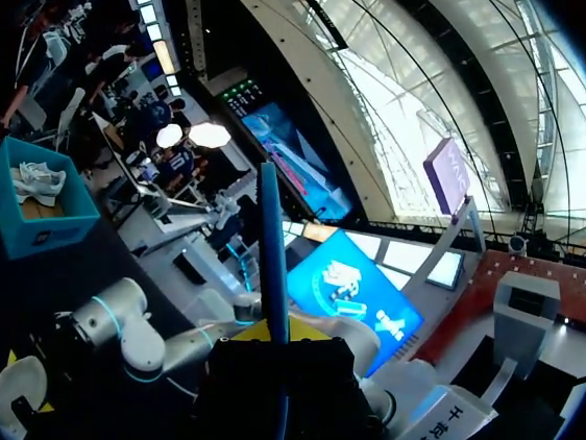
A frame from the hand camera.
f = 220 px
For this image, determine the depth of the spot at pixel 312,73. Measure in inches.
about 183.4in

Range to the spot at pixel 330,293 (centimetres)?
about 155.7cm

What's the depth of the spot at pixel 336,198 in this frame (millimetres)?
about 6626mm

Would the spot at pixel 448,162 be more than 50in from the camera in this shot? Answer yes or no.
yes

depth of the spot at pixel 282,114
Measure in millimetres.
about 6017mm

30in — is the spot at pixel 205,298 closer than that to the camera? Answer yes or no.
no

